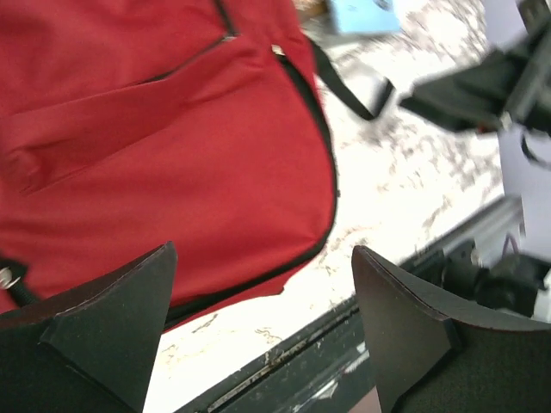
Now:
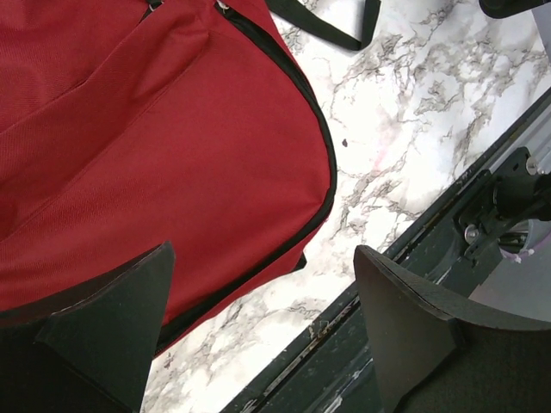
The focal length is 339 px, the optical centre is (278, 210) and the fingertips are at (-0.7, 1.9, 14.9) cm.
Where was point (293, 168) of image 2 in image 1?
[302, 202]
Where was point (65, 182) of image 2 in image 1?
[104, 157]
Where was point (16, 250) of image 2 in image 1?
[44, 205]
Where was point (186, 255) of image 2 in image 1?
[193, 253]
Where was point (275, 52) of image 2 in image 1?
[310, 102]
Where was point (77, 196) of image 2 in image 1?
[109, 172]
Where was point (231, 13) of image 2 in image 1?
[285, 59]
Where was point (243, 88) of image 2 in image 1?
[276, 121]
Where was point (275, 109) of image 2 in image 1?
[299, 148]
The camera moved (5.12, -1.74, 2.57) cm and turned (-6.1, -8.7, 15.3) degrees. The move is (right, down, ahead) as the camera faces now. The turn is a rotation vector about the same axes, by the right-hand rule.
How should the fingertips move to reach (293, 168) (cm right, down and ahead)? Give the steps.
Same point in image 1: (302, 202)
Lens distortion: small
Corrected for the turn = (302, 202) rotated by (6.1, 8.7, -15.3) degrees = (347, 152)
Shift in x = 347 - 293 = 54 px
Pixels from centre = 347 - 278 = 69 px
Depth = (focal length * move right - pixels from centre * move ahead) / shift = (339 * 5.12 - 69 * 2.57) / 54 = (1735.68 - 177.33) / 54 = 1558.35 / 54 = 28.9 cm
Right of the camera = (x - centre x) * depth / focal length = (293 - 278) * 28.9 / 339 = 1.3 cm
Down from the camera = (y - centre y) * depth / focal length = (168 - 210) * 28.9 / 339 = -3.6 cm
From the fingertips = (right, down, depth) - fingertips = (1.3, -3.6, 28.9) - (-0.7, 1.9, 14.9) = (2.0, -5.5, 14.0) cm
Is that point where the fingertips would close? no
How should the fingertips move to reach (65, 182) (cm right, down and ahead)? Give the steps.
Same point in image 1: (104, 157)
Lens distortion: small
Corrected for the turn = (104, 157) rotated by (6.1, 8.7, -15.3) degrees = (150, 164)
Shift in x = 150 - 65 = 85 px
Pixels from centre = 150 - 278 = -128 px
Depth = (focal length * move right - pixels from centre * move ahead) / shift = (339 * 5.12 - (-128) * 2.57) / 85 = (1735.68 - (-328.96)) / 85 = 2064.64 / 85 = 24.3 cm
Right of the camera ~ -15.5 cm
Down from the camera ~ -2.0 cm
From the fingertips = (right, down, depth) - fingertips = (-15.5, -2.0, 24.3) - (-0.7, 1.9, 14.9) = (-14.8, -3.9, 9.4) cm
Is that point where the fingertips would close? no
